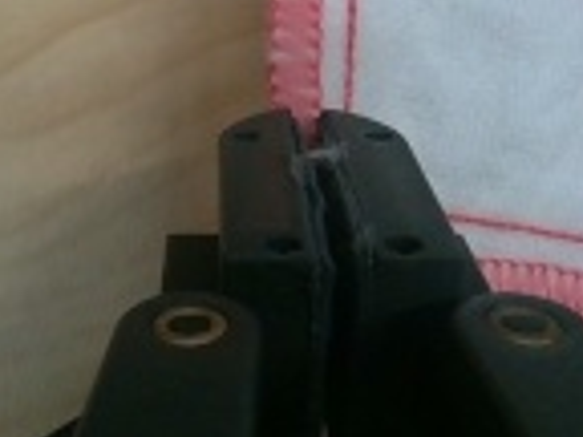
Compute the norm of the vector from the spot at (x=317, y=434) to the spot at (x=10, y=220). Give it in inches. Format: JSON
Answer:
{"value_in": 2.3}
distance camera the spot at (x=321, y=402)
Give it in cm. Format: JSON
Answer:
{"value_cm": 8.4}
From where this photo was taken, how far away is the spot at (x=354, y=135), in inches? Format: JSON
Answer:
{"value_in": 4.0}
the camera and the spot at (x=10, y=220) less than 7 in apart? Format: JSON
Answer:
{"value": true}
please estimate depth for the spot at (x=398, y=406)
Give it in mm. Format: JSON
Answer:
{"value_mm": 81}
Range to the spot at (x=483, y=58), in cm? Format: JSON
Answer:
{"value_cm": 14.0}
